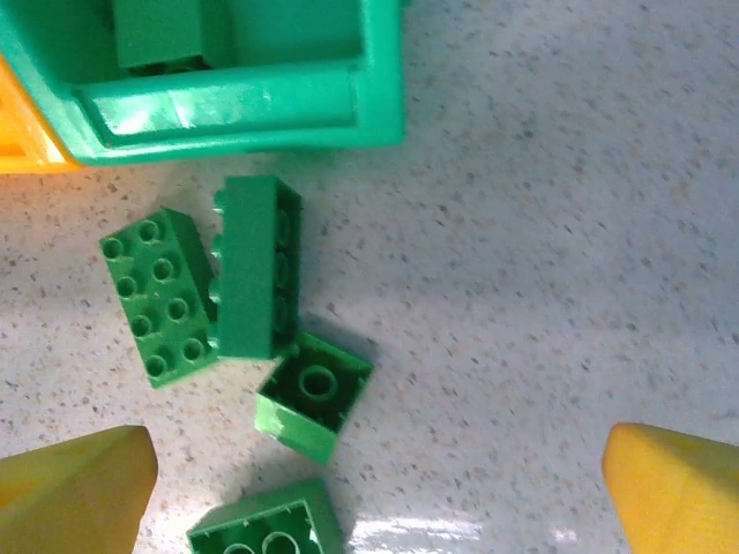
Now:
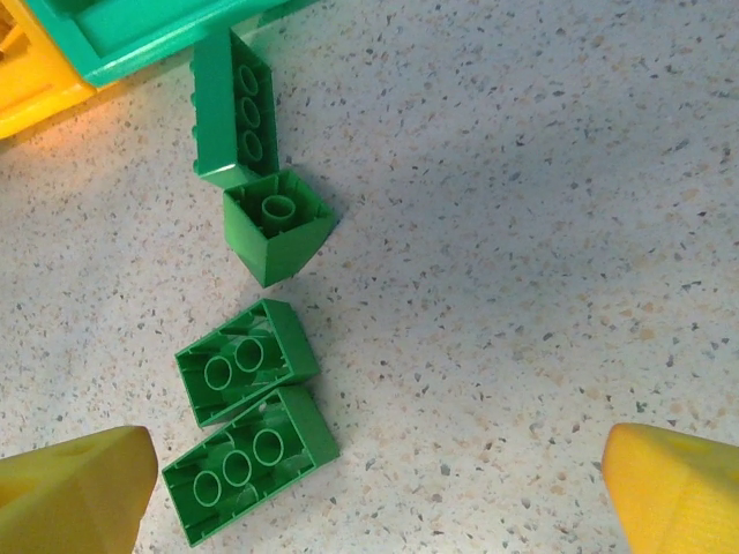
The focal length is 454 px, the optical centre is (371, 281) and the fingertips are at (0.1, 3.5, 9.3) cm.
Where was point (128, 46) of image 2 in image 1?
[142, 143]
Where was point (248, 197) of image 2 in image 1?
[283, 380]
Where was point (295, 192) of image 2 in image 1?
[332, 360]
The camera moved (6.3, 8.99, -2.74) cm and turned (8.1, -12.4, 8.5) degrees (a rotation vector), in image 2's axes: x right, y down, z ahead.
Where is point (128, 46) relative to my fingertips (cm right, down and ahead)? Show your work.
Same point in image 1: (142, 143)
Lens distortion: small
Without the rotation = (142, 143) rotated by (-8.1, 12.4, -8.5) degrees = (248, 243)
Disparity in y = 243 - 46 = 197 px
Pixels from centre = 243 - 281 = -38 px
Depth = (focal length * move down - pixels from centre * move ahead) / disparity = (454 * 8.99 - (-38) * (-2.74)) / 197 = (4081.46 - 104.12) / 197 = 3977.34 / 197 = 20.2 cm
Right of the camera ≈ -11.0 cm
Down from the camera ≈ -10.6 cm
From the fingertips = (right, down, depth) - fingertips = (-11.0, -10.6, 20.2) - (0.1, 3.5, 9.3) = (-11.1, -14.1, 10.9) cm
If I closed now, would that point be between the fingertips? no
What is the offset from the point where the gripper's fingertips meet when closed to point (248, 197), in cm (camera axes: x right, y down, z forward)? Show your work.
Same point in image 1: (283, 380)
Lens distortion: small
Without the rotation = (283, 380) rotated by (-8.1, 12.4, -8.5) degrees = (401, 453)
Disparity in y = 453 - 197 = 256 px
Pixels from centre = 453 - 281 = 172 px
Depth = (focal length * move down - pixels from centre * move ahead) / disparity = (454 * 8.99 - 172 * (-2.74)) / 256 = (4081.46 - (-471.28)) / 256 = 4552.74 / 256 = 17.8 cm
Right of the camera = (x - centre x) * depth / focal length = (248 - 371) * 17.8 / 454 = -4.8 cm
Down from the camera = (y - centre y) * depth / focal length = (197 - 281) * 17.8 / 454 = -3.3 cm
From the fingertips = (right, down, depth) - fingertips = (-4.8, -3.3, 17.8) - (0.1, 3.5, 9.3) = (-4.9, -6.8, 8.5) cm
If I closed now, would that point be between the fingertips? no
